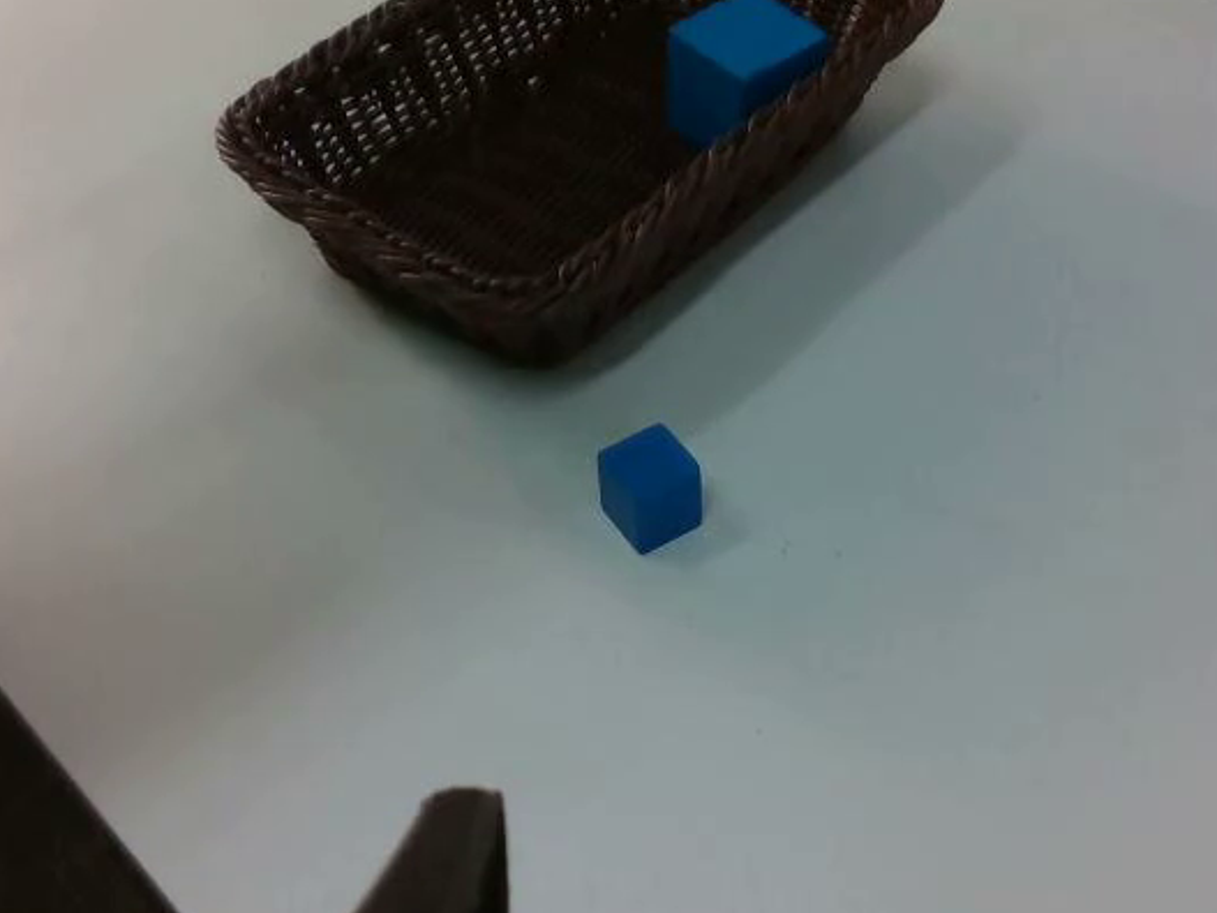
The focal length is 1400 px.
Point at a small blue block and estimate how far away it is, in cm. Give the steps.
Location: (740, 49)
Opposite edges: (669, 102), (792, 13)
Size in the image = sqrt((792 - 669)^2 + (102 - 13)^2) = 152 px
Physical size ≈ 6.4 cm
Distance from the camera = focal length * physical size / size in the image = 1400 * 6.4 / 152 = 58.9 cm
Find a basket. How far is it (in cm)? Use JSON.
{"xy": [472, 151], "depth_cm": 65.5}
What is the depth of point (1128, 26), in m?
0.713
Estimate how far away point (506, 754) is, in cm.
45.1
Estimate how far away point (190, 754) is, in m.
0.458
